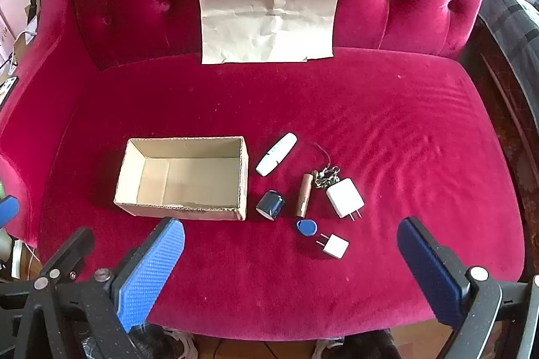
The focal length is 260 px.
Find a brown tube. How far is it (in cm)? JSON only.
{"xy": [302, 200], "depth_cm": 41.0}
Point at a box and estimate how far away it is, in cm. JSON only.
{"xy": [185, 177], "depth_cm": 43.1}
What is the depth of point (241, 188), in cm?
36.4
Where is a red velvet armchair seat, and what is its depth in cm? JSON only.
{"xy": [112, 68], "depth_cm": 58.3}
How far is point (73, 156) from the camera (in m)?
0.439
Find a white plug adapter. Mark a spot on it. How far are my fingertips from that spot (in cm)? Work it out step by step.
Where the fingertips would meet: at (295, 214), depth: about 12.9 cm
White plug adapter: at (345, 198), depth: about 40.2 cm
Ahead = object depth - fingertip depth = 40.2 - 12.9 = 27.3 cm
Right of the fingertips: about 8.1 cm
Down from the fingertips: about 5.2 cm
Total distance = sqrt(ahead^2 + right^2 + down^2) = sqrt(27.3^2 + 8.1^2 + 5.2^2) = 28.9 cm
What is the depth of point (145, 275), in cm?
7.4
